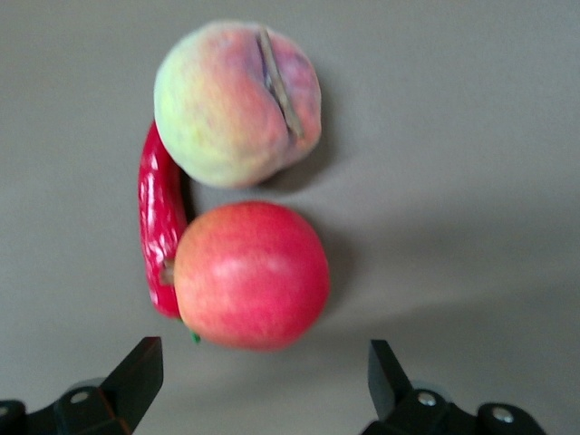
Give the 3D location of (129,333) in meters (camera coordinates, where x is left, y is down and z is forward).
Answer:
(0.110, 0.077, 0.235)

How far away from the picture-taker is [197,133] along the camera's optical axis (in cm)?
14.1

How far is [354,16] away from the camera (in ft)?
0.655

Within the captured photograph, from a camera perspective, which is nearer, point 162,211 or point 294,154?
point 294,154

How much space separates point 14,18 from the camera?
0.233m

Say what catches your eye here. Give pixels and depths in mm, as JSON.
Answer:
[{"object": "red chili", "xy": [159, 227], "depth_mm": 198}, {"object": "red apple", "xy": [252, 275], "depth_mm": 145}]

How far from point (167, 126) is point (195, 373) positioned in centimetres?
16.4

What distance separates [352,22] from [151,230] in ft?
0.544

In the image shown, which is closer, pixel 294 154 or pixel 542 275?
pixel 294 154

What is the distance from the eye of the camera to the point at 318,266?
15.8 cm

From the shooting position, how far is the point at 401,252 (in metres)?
0.204

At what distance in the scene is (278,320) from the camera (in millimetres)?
148

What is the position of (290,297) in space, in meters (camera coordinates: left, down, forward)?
(0.001, 0.033, 0.148)

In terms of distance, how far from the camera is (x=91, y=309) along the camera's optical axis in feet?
0.783

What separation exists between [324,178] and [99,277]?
16.5 centimetres

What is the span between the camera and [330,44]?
20.3cm

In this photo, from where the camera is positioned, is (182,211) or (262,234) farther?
(182,211)

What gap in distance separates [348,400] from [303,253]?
117 millimetres
